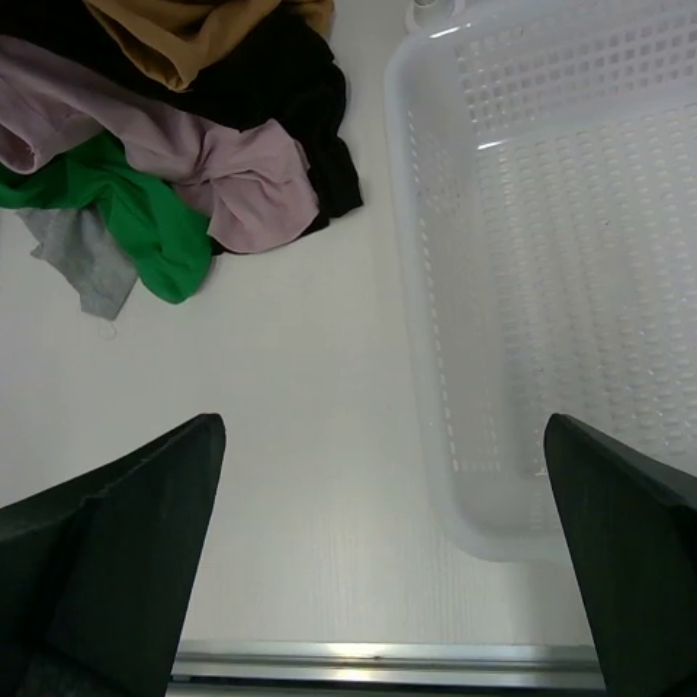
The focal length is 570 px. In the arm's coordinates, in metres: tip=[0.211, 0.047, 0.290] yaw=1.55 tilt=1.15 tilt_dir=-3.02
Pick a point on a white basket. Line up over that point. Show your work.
White basket: pixel (620, 170)
Spot straight below the gripper: (507, 475)
Error right in the image ≈ 0.099 m
Error up in the image ≈ 0.225 m
Image right, in the arm's axes = (cos(yaw), sin(yaw)) = (cos(1.55), sin(1.55)) = (0.021, 1.000)
Image up, in the arm's axes = (-sin(yaw), cos(yaw)) = (-1.000, 0.021)
Move = error right × image right + error up × image up = 0.099 × (0.021, 1.000) + 0.225 × (-1.000, 0.021) = (-0.223, 0.104) m
Target = tip + move = (0.211, 0.047) + (-0.223, 0.104) = (-0.012, 0.151) m
Distance to move = √((-0.223)² + 0.104²) = 0.246 m
Lined up before moving (within 0.02 m)? 0.246 ≥ 0.02, so no
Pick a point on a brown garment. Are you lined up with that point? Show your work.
Brown garment: pixel (172, 39)
Spot straight below the gripper: (507, 475)
Error right in the image ≈ -0.186 m
Error up in the image ≈ 0.283 m
Image right, in the arm's axes = (cos(yaw), sin(yaw)) = (cos(1.55), sin(1.55)) = (0.021, 1.000)
Image up, in the arm's axes = (-sin(yaw), cos(yaw)) = (-1.000, 0.021)
Move = error right × image right + error up × image up = -0.186 × (0.021, 1.000) + 0.283 × (-1.000, 0.021) = (-0.287, -0.180) m
Target = tip + move = (0.211, 0.047) + (-0.287, -0.180) = (-0.076, -0.133) m
Distance to move = √((-0.287)² + (-0.180)²) = 0.339 m
Lined up (within 0.02 m)? 0.339 ≥ 0.02, so no
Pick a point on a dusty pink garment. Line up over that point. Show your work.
Dusty pink garment: pixel (32, 102)
Spot straight below the gripper: (507, 475)
Error right in the image ≈ -0.302 m
Error up in the image ≈ 0.261 m
Image right, in the arm's axes = (cos(yaw), sin(yaw)) = (cos(1.55), sin(1.55)) = (0.021, 1.000)
Image up, in the arm's axes = (-sin(yaw), cos(yaw)) = (-1.000, 0.021)
Move = error right × image right + error up × image up = -0.302 × (0.021, 1.000) + 0.261 × (-1.000, 0.021) = (-0.267, -0.297) m
Target = tip + move = (0.211, 0.047) + (-0.267, -0.297) = (-0.056, -0.250) m
Distance to move = √((-0.267)² + (-0.297)²) = 0.399 m
Lined up before moving (within 0.02 m)? 0.399 ≥ 0.02, so no
